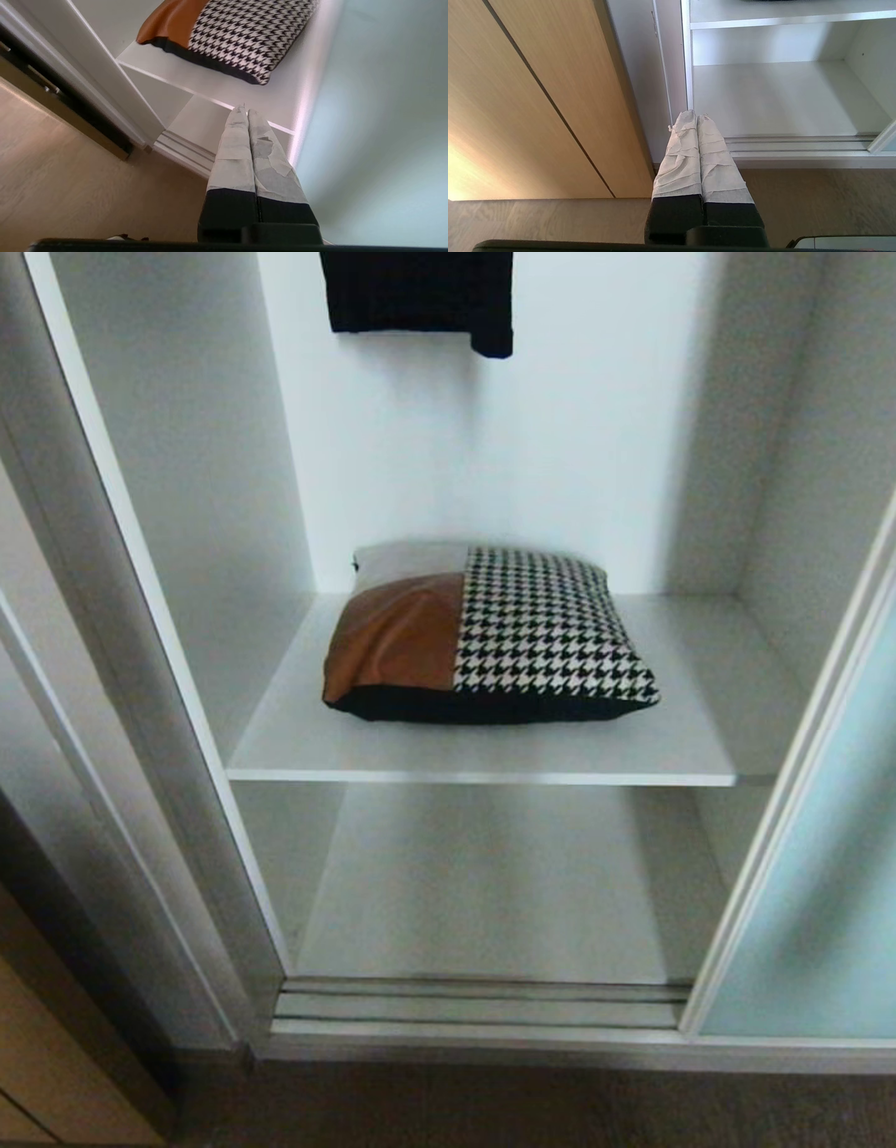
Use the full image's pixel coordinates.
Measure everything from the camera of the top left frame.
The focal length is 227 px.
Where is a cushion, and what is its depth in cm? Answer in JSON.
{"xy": [238, 31], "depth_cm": 49.9}
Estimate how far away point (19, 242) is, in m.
1.019
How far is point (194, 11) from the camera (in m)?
0.550
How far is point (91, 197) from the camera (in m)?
1.063
